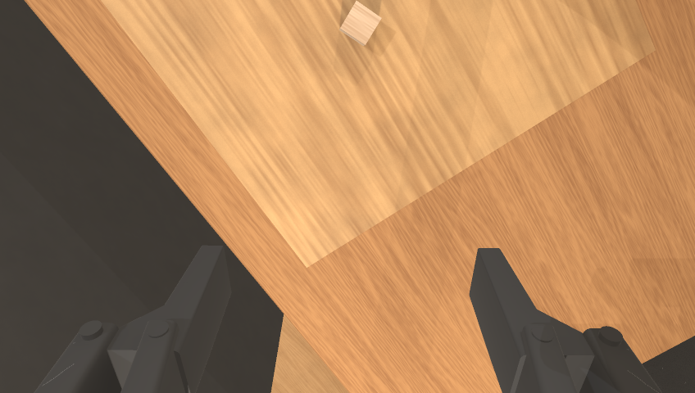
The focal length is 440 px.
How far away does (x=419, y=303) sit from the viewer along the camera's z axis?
0.465 m

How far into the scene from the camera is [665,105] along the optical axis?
0.414m

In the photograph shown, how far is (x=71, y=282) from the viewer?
2.042ft

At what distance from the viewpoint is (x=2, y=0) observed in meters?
0.869

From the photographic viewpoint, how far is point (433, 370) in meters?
0.492

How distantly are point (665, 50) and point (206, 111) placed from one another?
0.418m

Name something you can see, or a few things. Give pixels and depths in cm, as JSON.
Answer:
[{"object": "cube", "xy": [360, 23], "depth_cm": 35.6}]

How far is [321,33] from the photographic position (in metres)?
0.380

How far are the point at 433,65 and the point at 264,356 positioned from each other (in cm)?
79.6

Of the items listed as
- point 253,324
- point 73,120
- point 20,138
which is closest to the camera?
point 20,138

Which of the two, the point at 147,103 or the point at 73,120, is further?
the point at 73,120

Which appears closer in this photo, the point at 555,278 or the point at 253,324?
the point at 555,278

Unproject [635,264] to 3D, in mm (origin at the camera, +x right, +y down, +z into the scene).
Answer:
(304, 71, 463)

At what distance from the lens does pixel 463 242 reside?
44.6 centimetres

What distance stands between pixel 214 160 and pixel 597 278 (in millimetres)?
413

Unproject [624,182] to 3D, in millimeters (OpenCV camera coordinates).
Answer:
(274, -13, 435)

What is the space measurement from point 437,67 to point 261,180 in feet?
0.629

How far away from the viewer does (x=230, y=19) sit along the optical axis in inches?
14.68
